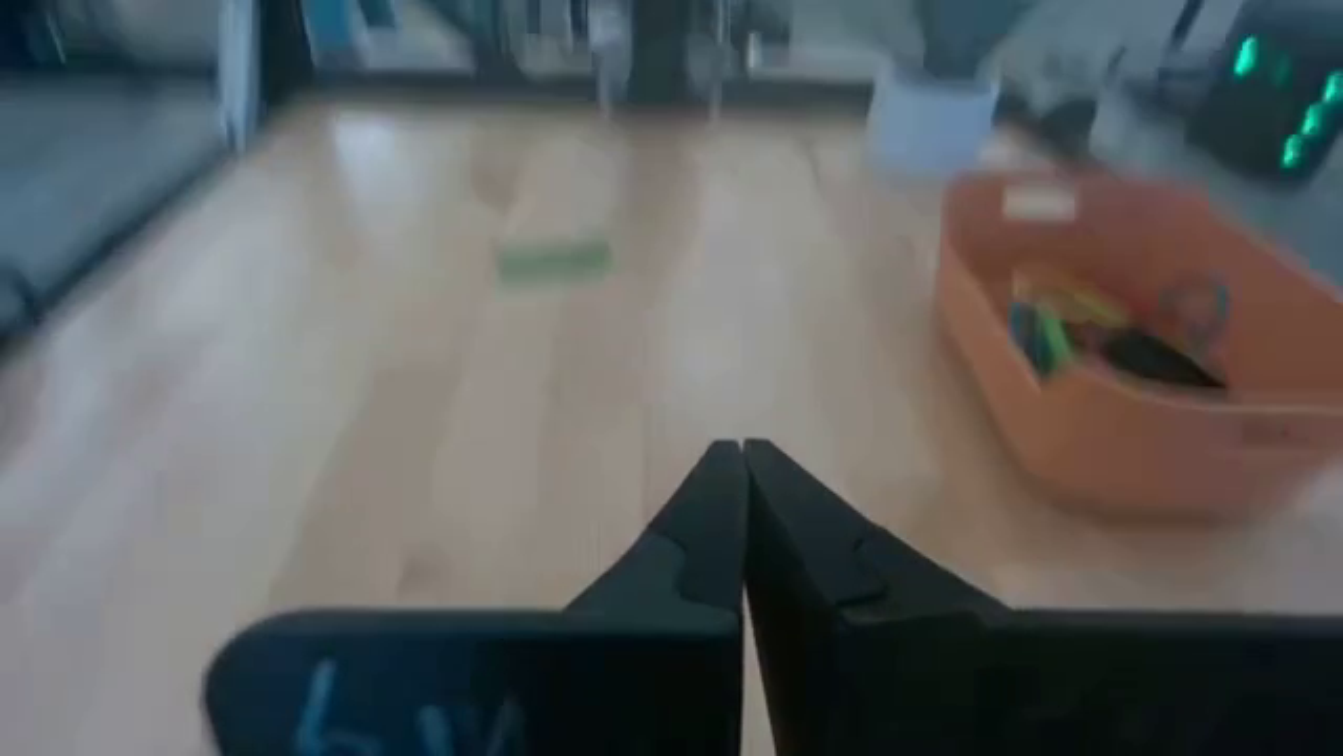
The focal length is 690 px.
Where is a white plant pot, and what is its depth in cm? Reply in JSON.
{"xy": [930, 116], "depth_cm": 54.0}
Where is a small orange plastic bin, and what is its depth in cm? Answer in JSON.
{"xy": [1140, 448], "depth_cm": 26.2}
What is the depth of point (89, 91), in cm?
65.3
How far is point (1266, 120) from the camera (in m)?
2.797
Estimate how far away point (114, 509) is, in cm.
27.8
